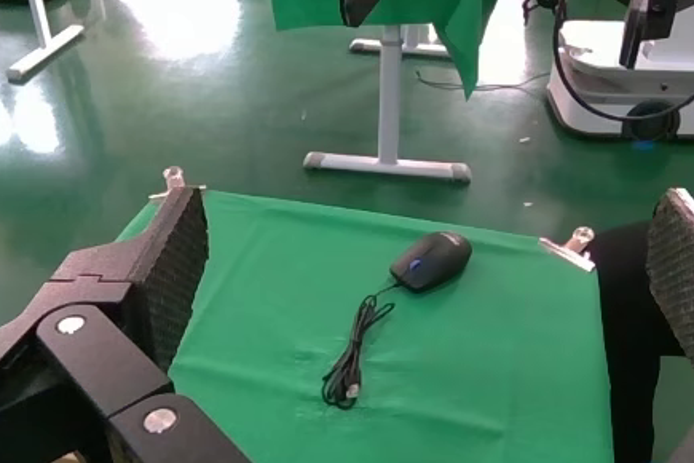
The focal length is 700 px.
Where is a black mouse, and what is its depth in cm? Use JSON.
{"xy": [433, 261], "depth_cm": 82.4}
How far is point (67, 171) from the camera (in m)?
2.404
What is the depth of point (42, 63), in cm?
308.3
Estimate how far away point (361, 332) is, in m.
0.755
